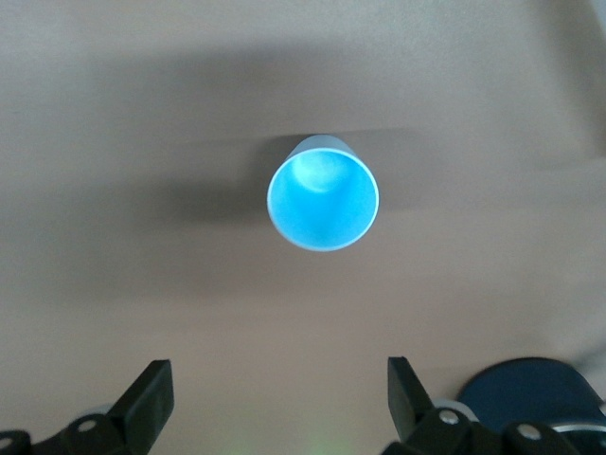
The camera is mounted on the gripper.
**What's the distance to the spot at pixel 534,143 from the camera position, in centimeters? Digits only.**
30.9

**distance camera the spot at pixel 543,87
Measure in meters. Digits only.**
0.289

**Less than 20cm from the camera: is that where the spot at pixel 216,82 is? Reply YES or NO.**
NO

